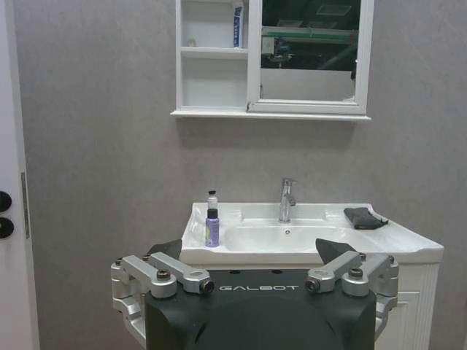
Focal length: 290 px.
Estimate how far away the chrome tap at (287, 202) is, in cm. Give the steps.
True size ~ 19.1 cm
Edge pixels: (286, 222), (290, 178)
Size in pixels = sqrt((290 - 286)**2 + (222 - 178)**2) = 44 px
Depth = focal length * true size / size in pixels = 290 * 19.1 / 44 = 125.9 cm
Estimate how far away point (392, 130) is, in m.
1.280
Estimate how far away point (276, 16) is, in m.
1.097
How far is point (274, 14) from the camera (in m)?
1.095
